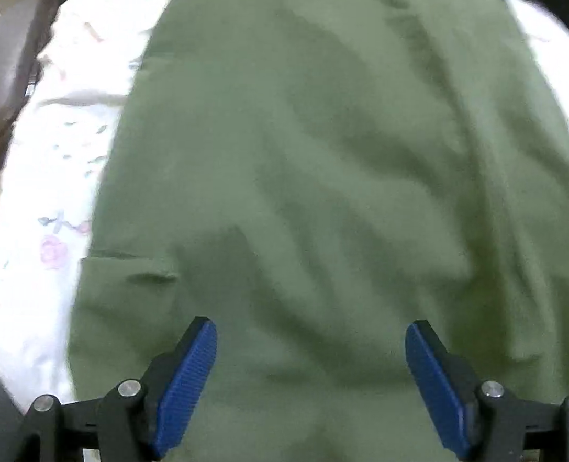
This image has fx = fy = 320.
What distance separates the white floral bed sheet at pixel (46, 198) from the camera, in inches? 6.6in.
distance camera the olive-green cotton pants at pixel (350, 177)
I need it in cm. 17.6cm from the camera.
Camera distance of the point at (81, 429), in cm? About 5.8cm.
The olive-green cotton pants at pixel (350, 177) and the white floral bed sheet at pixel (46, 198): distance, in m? Roughly 0.191m in a straight line.
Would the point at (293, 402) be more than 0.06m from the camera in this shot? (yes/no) yes
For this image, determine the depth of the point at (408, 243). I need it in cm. Roughly 16.3cm from the viewpoint.
